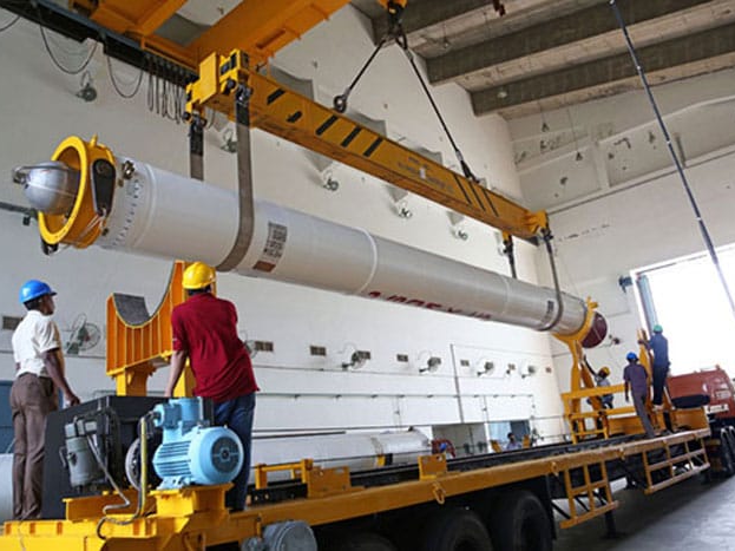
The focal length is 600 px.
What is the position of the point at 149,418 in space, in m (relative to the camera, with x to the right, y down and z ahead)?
(-0.96, 0.63, 2.62)

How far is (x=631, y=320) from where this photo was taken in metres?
15.7

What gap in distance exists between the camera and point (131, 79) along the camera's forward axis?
8246mm

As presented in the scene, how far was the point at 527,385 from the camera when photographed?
1525cm

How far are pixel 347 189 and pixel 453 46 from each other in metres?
5.92

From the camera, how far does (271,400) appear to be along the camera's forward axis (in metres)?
8.52

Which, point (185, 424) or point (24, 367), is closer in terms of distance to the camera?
point (185, 424)

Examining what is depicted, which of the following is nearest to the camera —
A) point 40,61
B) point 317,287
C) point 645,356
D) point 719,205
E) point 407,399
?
point 317,287

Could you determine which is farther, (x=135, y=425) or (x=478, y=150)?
(x=478, y=150)

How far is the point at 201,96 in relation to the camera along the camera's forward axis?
442 centimetres

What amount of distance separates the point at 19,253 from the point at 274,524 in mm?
5266

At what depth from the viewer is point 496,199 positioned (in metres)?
7.80

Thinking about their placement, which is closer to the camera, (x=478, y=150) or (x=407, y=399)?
(x=407, y=399)

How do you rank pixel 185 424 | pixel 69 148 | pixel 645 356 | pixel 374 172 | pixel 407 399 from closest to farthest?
pixel 185 424
pixel 69 148
pixel 374 172
pixel 645 356
pixel 407 399

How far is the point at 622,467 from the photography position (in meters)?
6.31

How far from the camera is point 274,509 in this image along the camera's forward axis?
281 cm

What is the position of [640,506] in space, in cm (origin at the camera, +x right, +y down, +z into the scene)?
(352, 298, 769)

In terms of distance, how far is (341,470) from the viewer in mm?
3652

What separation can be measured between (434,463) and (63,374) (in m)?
2.57

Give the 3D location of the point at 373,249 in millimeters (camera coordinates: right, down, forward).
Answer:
(48, -212, 4883)

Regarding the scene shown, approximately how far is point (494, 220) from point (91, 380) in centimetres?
523

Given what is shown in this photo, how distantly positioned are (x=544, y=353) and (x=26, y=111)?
13811mm

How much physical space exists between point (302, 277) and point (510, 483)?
226 cm
